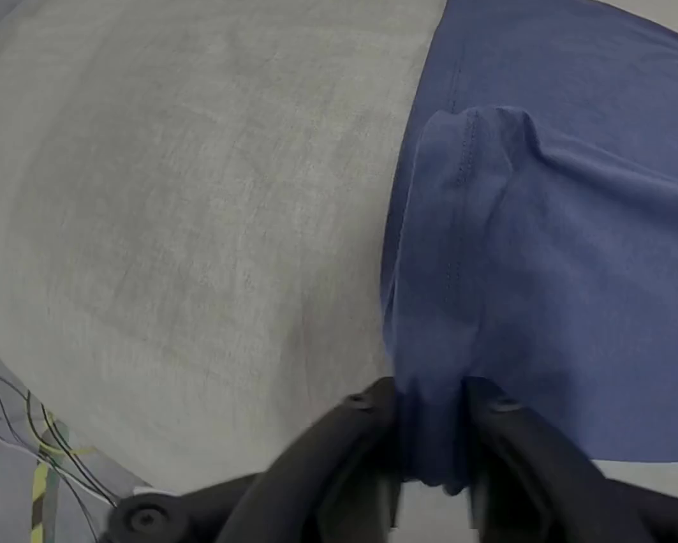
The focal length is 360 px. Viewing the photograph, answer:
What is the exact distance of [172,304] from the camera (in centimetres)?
13.6

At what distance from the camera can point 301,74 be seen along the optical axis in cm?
17.7

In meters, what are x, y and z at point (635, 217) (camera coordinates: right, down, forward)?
(0.149, -0.024, 0.139)

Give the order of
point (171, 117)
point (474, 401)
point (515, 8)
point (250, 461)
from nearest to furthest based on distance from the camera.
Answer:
1. point (474, 401)
2. point (250, 461)
3. point (171, 117)
4. point (515, 8)

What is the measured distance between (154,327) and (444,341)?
0.111 metres

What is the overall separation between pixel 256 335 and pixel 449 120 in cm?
12.5

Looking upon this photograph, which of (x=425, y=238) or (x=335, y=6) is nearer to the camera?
(x=425, y=238)

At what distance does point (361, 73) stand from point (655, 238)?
183 millimetres

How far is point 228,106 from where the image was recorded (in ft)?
0.566

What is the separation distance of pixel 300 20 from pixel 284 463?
238 mm

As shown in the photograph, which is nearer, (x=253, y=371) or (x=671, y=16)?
(x=253, y=371)

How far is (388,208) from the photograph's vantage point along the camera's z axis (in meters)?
0.143

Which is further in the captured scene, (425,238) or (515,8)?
(515,8)

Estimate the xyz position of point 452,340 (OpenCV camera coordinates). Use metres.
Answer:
(0.040, 0.026, 0.127)

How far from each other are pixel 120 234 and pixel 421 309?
0.136 meters

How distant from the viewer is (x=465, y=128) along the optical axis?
151 mm

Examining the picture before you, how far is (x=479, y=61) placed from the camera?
18.0cm

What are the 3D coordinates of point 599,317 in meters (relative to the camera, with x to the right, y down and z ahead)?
(0.113, 0.024, 0.131)

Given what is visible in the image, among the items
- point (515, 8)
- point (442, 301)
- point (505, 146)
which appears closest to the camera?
point (442, 301)

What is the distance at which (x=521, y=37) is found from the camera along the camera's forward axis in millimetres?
190

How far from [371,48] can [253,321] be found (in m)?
0.160

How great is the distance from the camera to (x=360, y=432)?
84 millimetres

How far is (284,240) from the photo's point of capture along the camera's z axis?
0.140m
